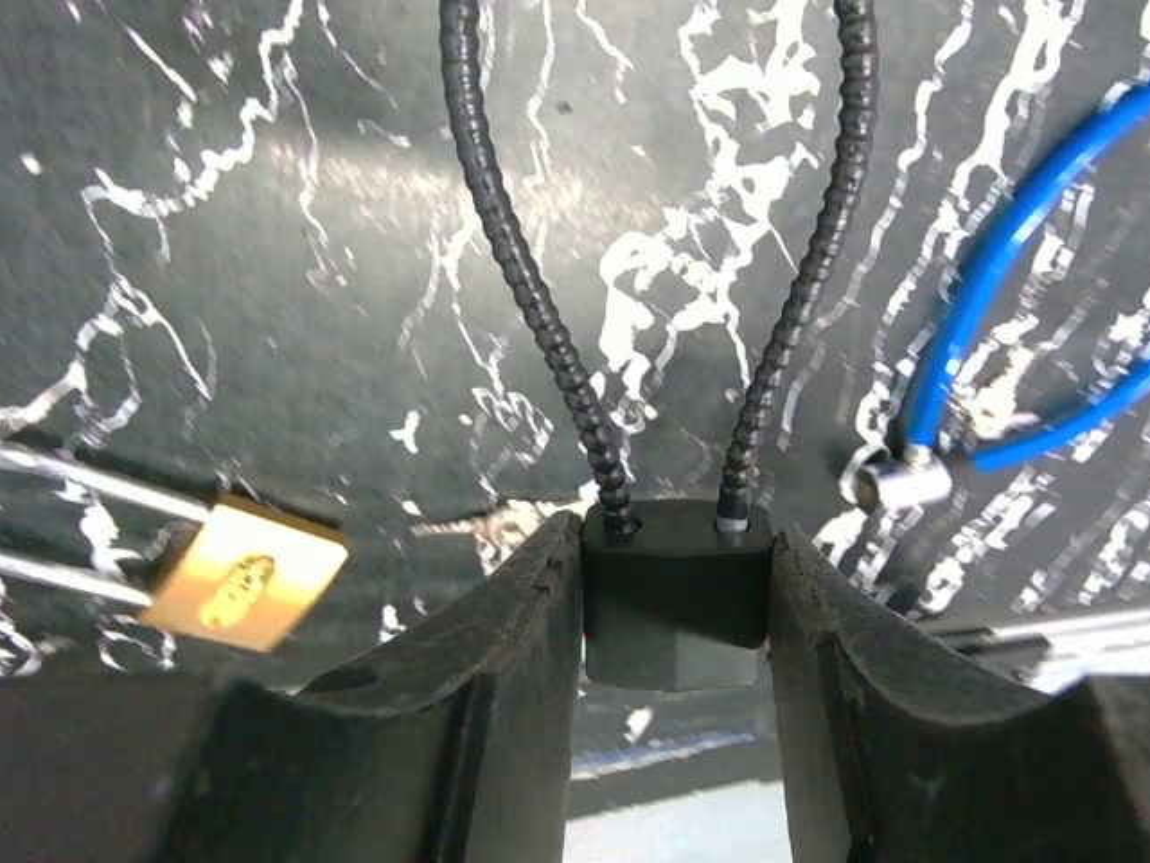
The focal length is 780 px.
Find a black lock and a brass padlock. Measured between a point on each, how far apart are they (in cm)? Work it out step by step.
Black lock: at (678, 576), depth ~ 12.9 cm
Brass padlock: at (245, 583), depth ~ 26.4 cm
Offset in the image plane ~ 15.3 cm
Depth offset = 26.4 - 12.9 = 13.5 cm
Total distance = sqrt(offset in the image plane**2 + depth offset**2) = sqrt(15.3**2 + 13.5**2) = 20.4 cm
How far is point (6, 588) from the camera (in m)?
0.25
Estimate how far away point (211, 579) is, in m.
0.26
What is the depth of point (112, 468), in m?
0.24
